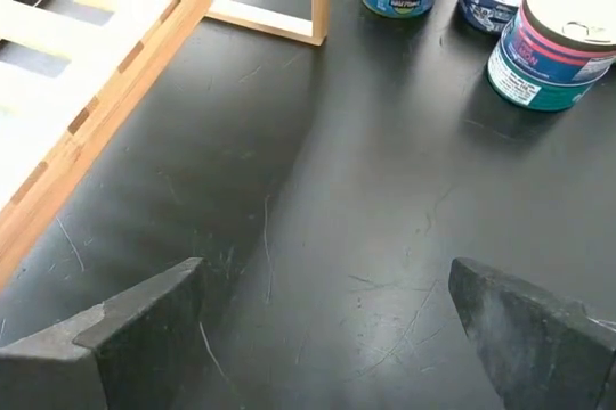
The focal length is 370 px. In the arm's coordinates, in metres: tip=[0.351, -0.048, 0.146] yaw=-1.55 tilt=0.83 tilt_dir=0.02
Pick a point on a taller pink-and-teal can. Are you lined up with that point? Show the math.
Taller pink-and-teal can: pixel (561, 51)
Going straight down, the gripper lands at: (311, 342)
Offset right in the image ≈ 0.183 m
Offset up in the image ≈ 0.191 m
Image right, in the arm's axes = (cos(yaw), sin(yaw)) = (cos(-1.55), sin(-1.55)) = (0.021, -1.000)
Image up, in the arm's axes = (-sin(yaw), cos(yaw)) = (1.000, 0.021)
Move = offset right * image right + offset up * image up = 0.183 * (0.021, -1.000) + 0.191 * (1.000, 0.021) = (0.195, -0.179) m
Goal = tip + move = (0.351, -0.048) + (0.195, -0.179) = (0.546, -0.227) m
Length of the move = sqrt(0.195^2 + (-0.179)^2) = 0.265 m
Lined up (within 0.02 m)? 0.265 >= 0.02, so no
